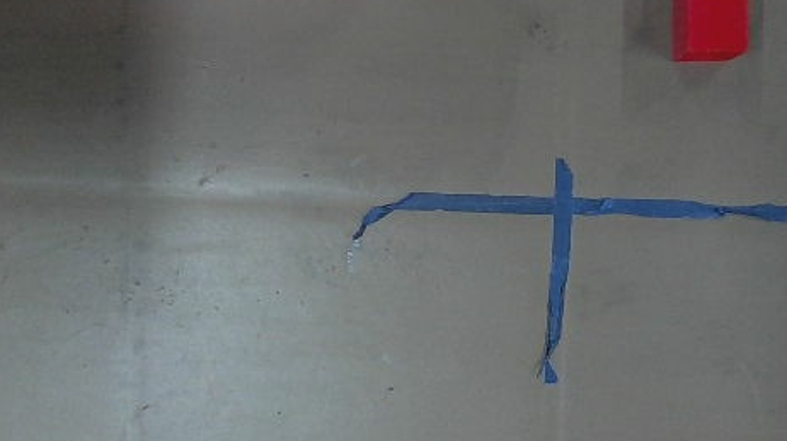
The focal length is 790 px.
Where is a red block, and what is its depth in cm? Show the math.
Position in the image: (711, 2)
Edges: (673, 2), (750, 2)
Apparent size = 750 - 673 = 77 px
True size ≈ 3.7 cm
Distance = focal length · true size / apparent size = 790 · 3.7 / 77 = 38.0 cm
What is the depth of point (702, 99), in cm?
43.8
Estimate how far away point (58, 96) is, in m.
0.461
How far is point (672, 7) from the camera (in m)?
0.435
